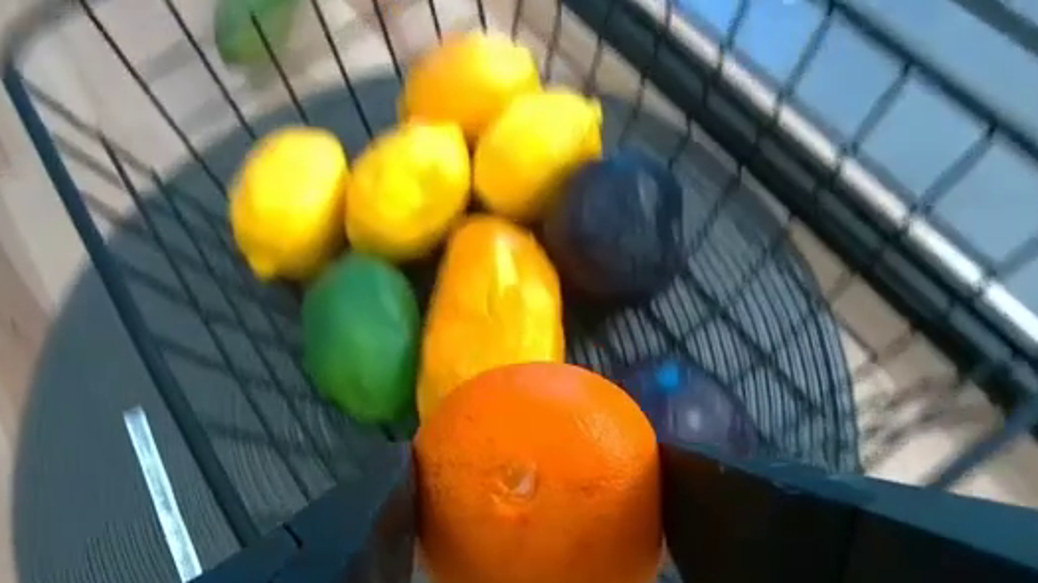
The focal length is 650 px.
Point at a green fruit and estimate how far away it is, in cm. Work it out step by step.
Position in the image: (358, 313)
Edges: (361, 253), (361, 419)
Size in the image = 419 - 253 = 166 px
True size ≈ 6.8 cm
Depth = focal length × true size / size in the image = 650 × 6.8 / 166 = 26.6 cm
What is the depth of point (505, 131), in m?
0.279
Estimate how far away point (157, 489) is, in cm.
28.5
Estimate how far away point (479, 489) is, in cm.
9.7
